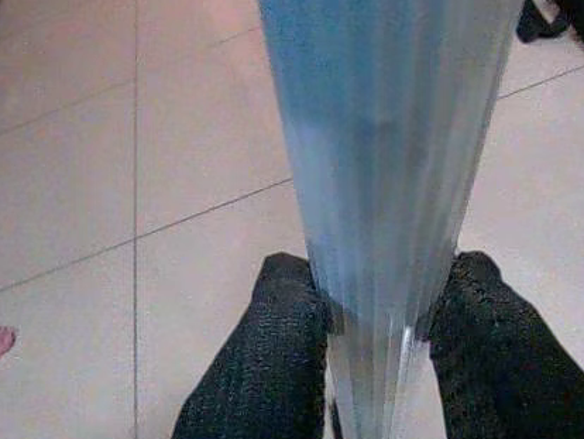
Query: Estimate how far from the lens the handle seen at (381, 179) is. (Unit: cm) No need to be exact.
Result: That's 6 cm.
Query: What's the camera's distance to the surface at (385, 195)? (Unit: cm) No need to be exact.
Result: Roughly 6 cm.
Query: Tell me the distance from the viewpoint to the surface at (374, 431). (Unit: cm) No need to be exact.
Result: Approximately 14 cm.
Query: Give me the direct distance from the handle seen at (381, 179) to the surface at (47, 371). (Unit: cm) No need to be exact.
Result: Around 103 cm.
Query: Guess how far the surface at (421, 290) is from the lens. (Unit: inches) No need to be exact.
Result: Approximately 3 in.
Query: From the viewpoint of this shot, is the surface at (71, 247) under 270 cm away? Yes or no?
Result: Yes
